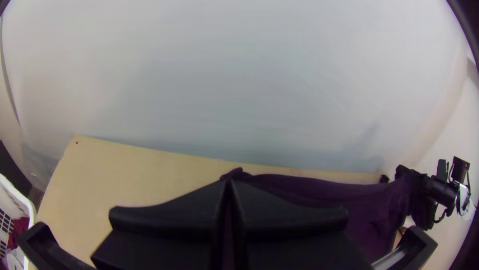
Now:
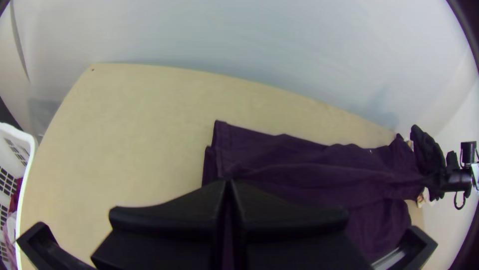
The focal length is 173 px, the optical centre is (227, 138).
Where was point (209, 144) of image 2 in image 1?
hidden
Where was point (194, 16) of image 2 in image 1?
[164, 101]
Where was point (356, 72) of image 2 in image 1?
[334, 132]
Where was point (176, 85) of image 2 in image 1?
[152, 170]
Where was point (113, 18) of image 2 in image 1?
[89, 97]
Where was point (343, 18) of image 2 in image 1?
[319, 84]
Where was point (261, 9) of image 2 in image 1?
[230, 90]
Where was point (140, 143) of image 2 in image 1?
hidden
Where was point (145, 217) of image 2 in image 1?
on the gripper
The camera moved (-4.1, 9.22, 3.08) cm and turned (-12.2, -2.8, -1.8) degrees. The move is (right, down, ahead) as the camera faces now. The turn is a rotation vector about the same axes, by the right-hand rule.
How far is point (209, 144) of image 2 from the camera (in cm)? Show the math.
Same point in image 1: hidden, so can't triangulate
Estimated depth ≈ 25.4 cm
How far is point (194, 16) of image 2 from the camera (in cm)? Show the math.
Same point in image 1: (164, 101)
Lens distortion: too large to triangulate
Estimated depth ≈ 26.1 cm
